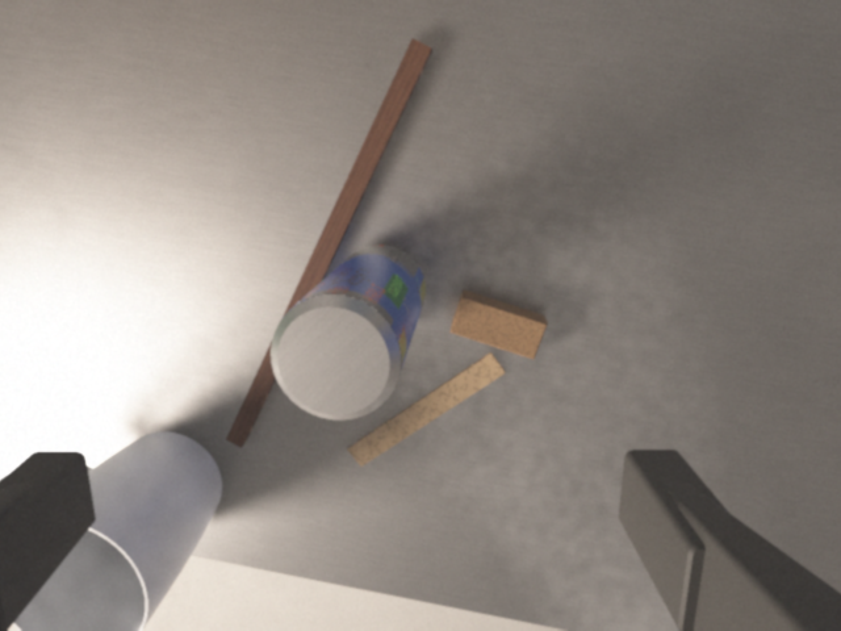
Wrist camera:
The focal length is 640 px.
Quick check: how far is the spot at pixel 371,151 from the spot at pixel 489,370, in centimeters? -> 14.4
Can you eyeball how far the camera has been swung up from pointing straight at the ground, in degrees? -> 16
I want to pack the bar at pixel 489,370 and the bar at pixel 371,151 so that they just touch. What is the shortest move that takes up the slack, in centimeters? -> 6.0
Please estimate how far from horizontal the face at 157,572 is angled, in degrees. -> 90
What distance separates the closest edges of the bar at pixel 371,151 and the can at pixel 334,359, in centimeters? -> 0.7
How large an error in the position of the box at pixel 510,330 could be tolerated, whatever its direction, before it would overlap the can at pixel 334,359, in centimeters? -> 1.9
